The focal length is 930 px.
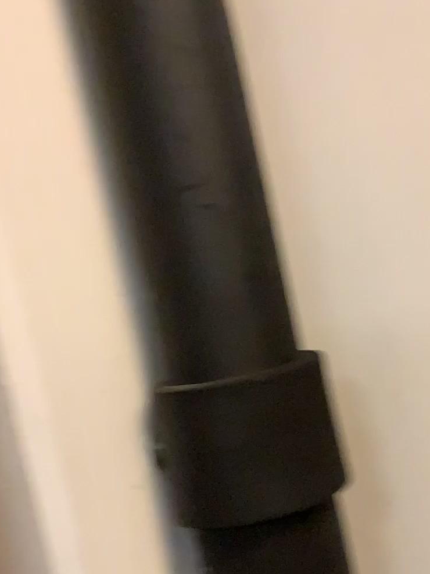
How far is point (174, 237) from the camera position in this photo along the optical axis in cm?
93

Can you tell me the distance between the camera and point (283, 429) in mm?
925

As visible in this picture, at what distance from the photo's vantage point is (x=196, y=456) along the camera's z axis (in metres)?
0.93

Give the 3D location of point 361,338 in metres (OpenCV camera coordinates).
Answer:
(0.19, 0.06, 1.17)

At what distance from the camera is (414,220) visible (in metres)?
1.10

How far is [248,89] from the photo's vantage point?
1193 millimetres

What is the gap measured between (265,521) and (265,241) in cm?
29

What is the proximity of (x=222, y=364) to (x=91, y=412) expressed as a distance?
0.15m

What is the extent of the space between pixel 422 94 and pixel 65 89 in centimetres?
40

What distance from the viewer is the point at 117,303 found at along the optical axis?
1028mm

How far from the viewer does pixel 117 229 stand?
101cm

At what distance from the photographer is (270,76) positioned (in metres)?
1.17

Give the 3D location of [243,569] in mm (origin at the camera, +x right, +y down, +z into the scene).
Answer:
(30, 290, 945)

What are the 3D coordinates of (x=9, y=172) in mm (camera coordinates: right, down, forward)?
(-200, -110, 924)

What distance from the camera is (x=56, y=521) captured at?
2.97ft
